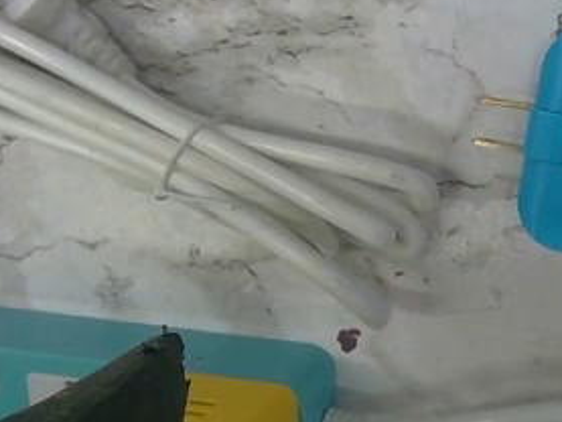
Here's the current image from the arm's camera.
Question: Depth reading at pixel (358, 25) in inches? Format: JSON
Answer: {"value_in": 9.6}

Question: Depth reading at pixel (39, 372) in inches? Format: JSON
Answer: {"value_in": 11.0}

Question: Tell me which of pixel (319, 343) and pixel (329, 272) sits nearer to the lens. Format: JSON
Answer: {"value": "pixel (329, 272)"}

